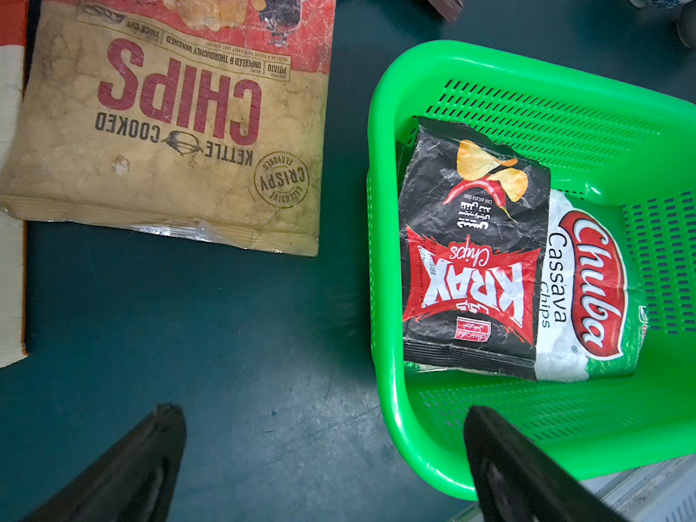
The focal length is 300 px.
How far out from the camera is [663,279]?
335 mm

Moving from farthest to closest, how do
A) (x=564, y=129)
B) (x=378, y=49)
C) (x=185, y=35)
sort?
(x=378, y=49) → (x=564, y=129) → (x=185, y=35)

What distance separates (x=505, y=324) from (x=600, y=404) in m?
0.101

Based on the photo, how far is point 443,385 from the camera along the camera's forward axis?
0.265 metres

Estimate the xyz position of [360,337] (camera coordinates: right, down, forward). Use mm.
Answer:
(9, 61, 258)

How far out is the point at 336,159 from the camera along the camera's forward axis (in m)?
0.266

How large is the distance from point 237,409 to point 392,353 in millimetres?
133

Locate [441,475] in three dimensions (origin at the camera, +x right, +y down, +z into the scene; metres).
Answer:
(0.047, 0.104, 0.162)

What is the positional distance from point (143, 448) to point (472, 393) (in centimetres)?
24.9

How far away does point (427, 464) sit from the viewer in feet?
0.528

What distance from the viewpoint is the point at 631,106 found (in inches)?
9.59

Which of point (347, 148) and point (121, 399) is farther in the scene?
point (347, 148)

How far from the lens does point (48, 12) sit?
0.188m

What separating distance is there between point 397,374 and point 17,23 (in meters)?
0.329

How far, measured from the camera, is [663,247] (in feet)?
1.095

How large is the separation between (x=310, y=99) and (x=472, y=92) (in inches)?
4.92

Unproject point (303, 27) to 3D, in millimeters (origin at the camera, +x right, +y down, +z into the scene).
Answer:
(-39, -187, 251)

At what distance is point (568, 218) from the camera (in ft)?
1.021

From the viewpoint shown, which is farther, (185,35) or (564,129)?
(564,129)

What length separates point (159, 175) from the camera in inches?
7.98

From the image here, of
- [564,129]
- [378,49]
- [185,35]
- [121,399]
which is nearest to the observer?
[121,399]

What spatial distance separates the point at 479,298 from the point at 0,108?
0.361 meters

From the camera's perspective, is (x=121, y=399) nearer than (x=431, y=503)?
Yes
